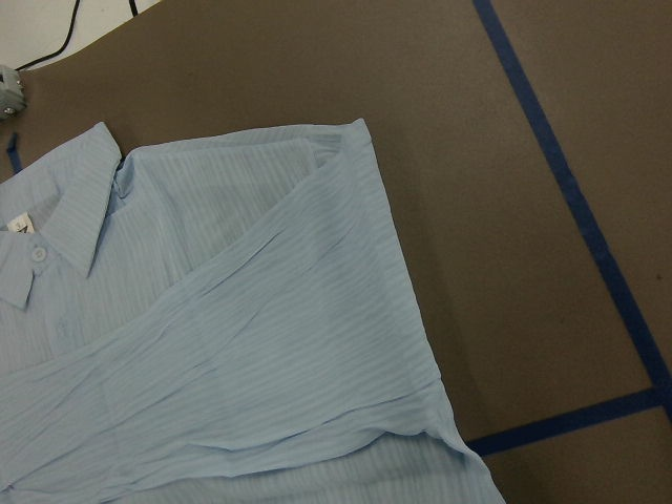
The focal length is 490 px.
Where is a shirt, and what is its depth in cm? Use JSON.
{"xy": [236, 270], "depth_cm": 34.3}
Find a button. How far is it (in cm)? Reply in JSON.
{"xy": [38, 254], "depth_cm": 40.4}
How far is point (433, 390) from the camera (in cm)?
27.6
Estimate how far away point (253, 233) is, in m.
0.34
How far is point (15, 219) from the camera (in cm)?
41.8
